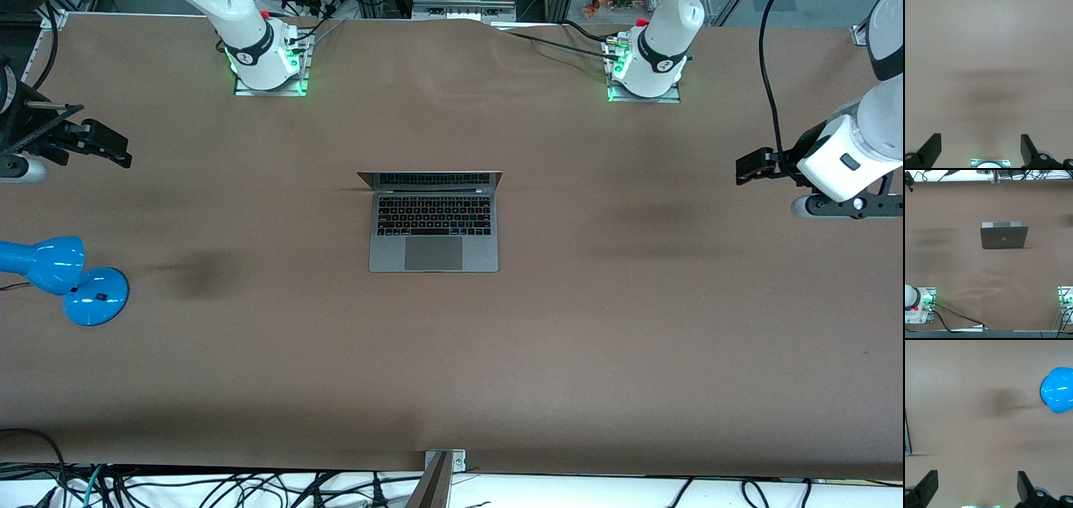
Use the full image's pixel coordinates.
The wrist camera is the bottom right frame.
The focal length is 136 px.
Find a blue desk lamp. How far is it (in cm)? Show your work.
Position in the image: (1065, 389)
Opposite edges: (1069, 368), (1069, 410)
Size in the image = 410 - 368 = 42 px
Real size: about 9.6 cm
Distance = focal length * real size / size in the image = 136 * 9.6 / 42 = 31.1 cm
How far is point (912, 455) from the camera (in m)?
0.604
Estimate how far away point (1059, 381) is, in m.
0.309
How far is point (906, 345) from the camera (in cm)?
50.9
